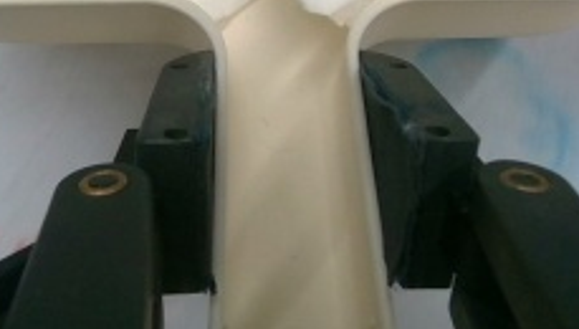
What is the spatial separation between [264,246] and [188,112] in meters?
0.03

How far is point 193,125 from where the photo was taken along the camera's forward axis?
0.255ft

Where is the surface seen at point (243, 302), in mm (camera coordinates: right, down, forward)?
(-8, 24, 98)

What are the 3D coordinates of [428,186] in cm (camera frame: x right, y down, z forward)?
(1.9, 0.3, 7.6)

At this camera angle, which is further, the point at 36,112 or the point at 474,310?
the point at 36,112

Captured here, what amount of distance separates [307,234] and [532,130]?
8.4 centimetres

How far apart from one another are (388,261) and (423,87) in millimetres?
28

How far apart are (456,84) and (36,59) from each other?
12.2cm

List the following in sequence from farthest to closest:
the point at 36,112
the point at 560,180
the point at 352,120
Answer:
1. the point at 36,112
2. the point at 352,120
3. the point at 560,180

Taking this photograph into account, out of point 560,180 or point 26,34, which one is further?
point 26,34

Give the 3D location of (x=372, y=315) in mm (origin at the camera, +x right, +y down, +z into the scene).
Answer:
(14, 25, 96)

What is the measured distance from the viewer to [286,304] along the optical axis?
9.9 centimetres

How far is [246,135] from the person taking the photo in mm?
106

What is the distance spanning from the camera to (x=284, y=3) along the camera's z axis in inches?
4.43

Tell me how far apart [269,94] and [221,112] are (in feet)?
0.06

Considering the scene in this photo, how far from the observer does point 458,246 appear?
0.257 feet

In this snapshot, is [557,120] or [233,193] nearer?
[233,193]

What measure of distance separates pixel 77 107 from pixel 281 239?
8.3 cm

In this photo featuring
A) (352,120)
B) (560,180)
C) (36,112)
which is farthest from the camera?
(36,112)

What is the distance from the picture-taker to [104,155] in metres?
0.15

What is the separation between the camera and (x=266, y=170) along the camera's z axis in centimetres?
10.5

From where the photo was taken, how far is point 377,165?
3.54 inches

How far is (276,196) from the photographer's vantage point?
10.4 centimetres
